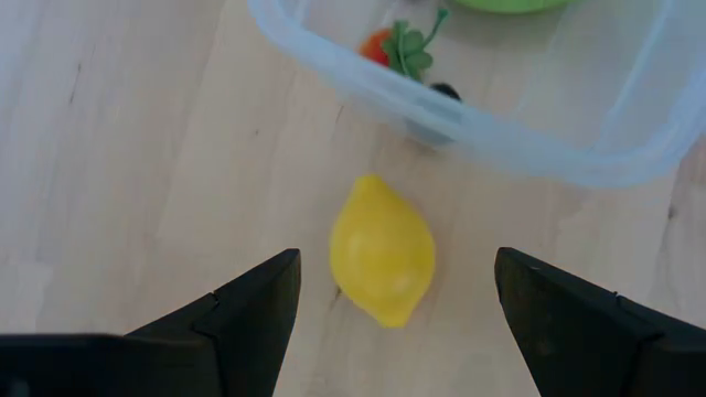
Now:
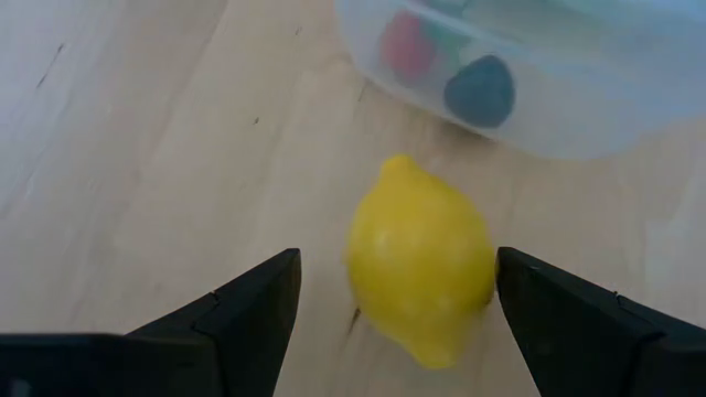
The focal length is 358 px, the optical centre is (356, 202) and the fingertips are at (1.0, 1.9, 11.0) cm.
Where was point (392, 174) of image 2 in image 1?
[361, 196]
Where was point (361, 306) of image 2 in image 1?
[341, 286]
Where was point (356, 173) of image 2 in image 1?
[338, 179]
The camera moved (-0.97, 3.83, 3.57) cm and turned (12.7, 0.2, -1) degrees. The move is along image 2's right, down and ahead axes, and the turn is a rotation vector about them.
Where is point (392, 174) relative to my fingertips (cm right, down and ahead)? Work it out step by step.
In image 1: (361, 196)
Lens distortion: small
With the camera's turn undone = (361, 196) rotated by (-12.7, -0.2, 1) degrees = (359, 276)
Parallax in y = 276 - 174 = 102 px
Pixels from centre = 276 - 202 = 74 px
Depth = (focal length × move down - pixels from centre × move ahead) / parallax = (358 × 3.83 - 74 × 3.57) / 102 = (1371.14 - 264.18) / 102 = 1106.96 / 102 = 10.9 cm
Right of the camera = (x - centre x) × depth / focal length = (392 - 356) × 10.9 / 358 = 1.1 cm
Down from the camera = (y - centre y) × depth / focal length = (174 - 202) × 10.9 / 358 = -0.9 cm
From the fingertips = (right, down, depth) - fingertips = (1.1, -0.9, 10.9) - (1.0, 1.9, 11.0) = (0.1, -2.8, -0.1) cm
Between the fingers? no
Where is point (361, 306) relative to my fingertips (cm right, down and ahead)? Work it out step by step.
In image 1: (341, 286)
Lens distortion: small
With the camera's turn undone = (341, 286) rotated by (-12.7, -0.2, 1) degrees = (336, 376)
Parallax in y = 376 - 306 = 70 px
Pixels from centre = 376 - 202 = 174 px
Depth = (focal length × move down - pixels from centre × move ahead) / parallax = (358 × 3.83 - 174 × 3.57) / 70 = (1371.14 - 621.18) / 70 = 749.96 / 70 = 10.7 cm
Right of the camera = (x - centre x) × depth / focal length = (361 - 356) × 10.7 / 358 = 0.1 cm
Down from the camera = (y - centre y) × depth / focal length = (306 - 202) × 10.7 / 358 = 3.1 cm
From the fingertips = (right, down, depth) - fingertips = (0.1, 3.1, 10.7) - (1.0, 1.9, 11.0) = (-0.9, 1.2, -0.3) cm
Between the fingers? maybe
